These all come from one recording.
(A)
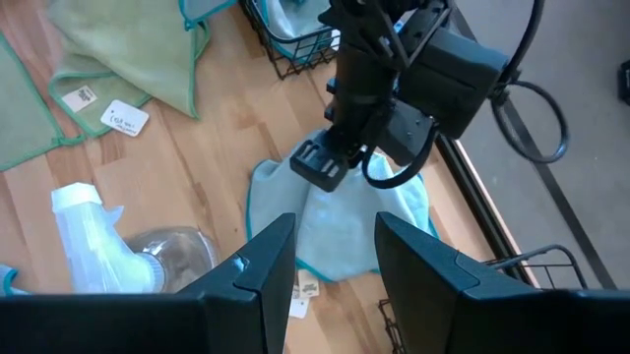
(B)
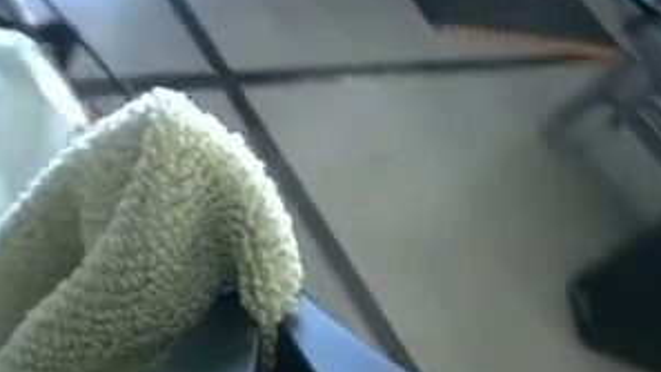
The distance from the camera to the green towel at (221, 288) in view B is 10 cm.
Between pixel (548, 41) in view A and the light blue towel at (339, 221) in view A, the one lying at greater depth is pixel (548, 41) in view A.
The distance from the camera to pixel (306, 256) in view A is 40 cm.
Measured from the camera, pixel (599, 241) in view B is 278 cm away.
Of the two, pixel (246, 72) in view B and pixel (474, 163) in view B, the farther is pixel (474, 163) in view B.
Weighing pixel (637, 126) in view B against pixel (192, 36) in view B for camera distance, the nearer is pixel (192, 36) in view B.
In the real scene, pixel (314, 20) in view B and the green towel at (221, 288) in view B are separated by 271 cm, point to point.
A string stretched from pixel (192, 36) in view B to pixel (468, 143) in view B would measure 108 cm.
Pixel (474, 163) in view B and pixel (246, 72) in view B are 90 cm apart.
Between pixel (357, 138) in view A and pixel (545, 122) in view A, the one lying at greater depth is pixel (545, 122) in view A.
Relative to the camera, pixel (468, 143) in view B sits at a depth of 275 cm.
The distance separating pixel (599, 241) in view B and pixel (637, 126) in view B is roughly 50 cm.
